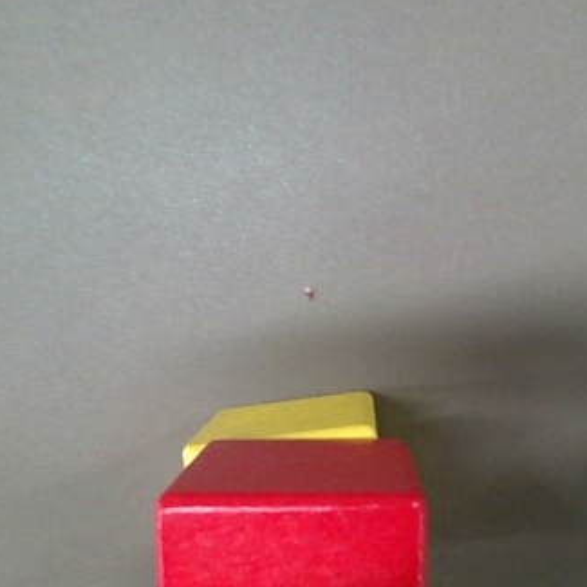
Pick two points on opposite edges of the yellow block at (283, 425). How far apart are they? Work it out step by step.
Real size ~ 5.2 cm
Edge pixels: (192, 439), (376, 412)
Size in the image = sqrt((376 - 192)**2 + (439 - 412)**2) = 186 px
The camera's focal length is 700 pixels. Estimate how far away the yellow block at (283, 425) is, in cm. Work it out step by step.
Depth = focal length * real size / size in the image = 700 * 5.2 / 186 = 19.6 cm
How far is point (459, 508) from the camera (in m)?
0.229
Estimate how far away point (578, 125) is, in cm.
20.8
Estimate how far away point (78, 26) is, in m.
0.206
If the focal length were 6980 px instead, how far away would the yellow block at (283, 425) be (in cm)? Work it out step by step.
Depth = focal length * real size / size in the image = 6980 * 5.2 / 186 = 195.1 cm
